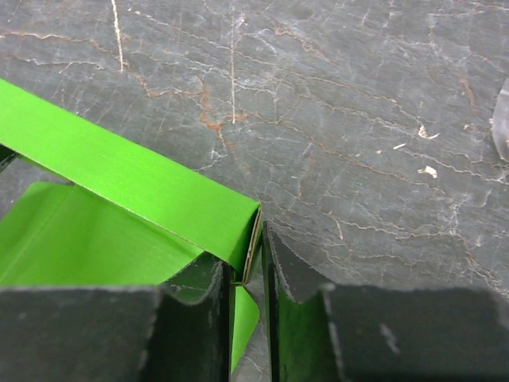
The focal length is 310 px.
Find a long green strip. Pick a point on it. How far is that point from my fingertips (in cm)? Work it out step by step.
Where the fingertips would meet: pixel (248, 229), depth ≈ 14.9 cm
Long green strip: pixel (207, 214), depth ≈ 10.3 cm
Ahead = object depth - fingertip depth = 10.3 - 14.9 = -4.6 cm
Right of the fingertips ≈ -1.3 cm
Down from the fingertips ≈ -1.1 cm
Distance = √(ahead² + right² + down²) = √((-4.6)² + (-1.3)² + (-1.1)²) = 4.9 cm
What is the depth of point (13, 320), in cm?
3.2
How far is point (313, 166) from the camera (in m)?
0.187
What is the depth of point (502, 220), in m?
0.173
